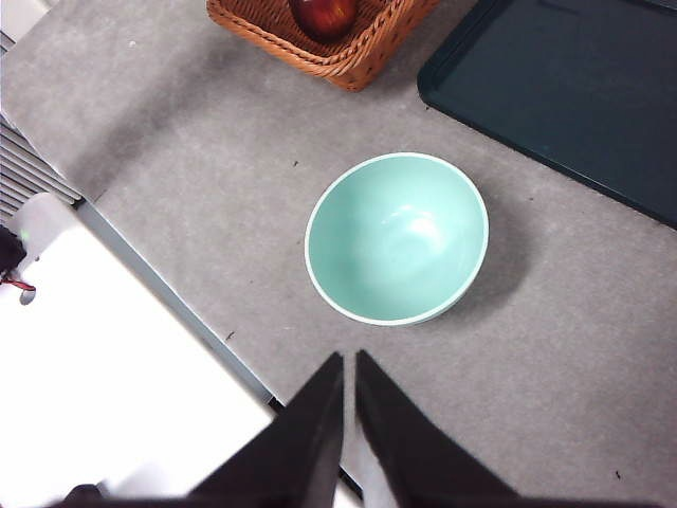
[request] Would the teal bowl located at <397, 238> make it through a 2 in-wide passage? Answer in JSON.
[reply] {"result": false}
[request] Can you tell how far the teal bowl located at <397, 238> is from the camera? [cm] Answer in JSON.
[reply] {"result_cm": 36.0}
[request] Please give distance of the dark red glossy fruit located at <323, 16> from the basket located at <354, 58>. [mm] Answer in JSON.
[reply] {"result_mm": 85}
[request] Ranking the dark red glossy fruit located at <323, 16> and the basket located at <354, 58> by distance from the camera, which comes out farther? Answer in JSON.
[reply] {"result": "dark red glossy fruit"}
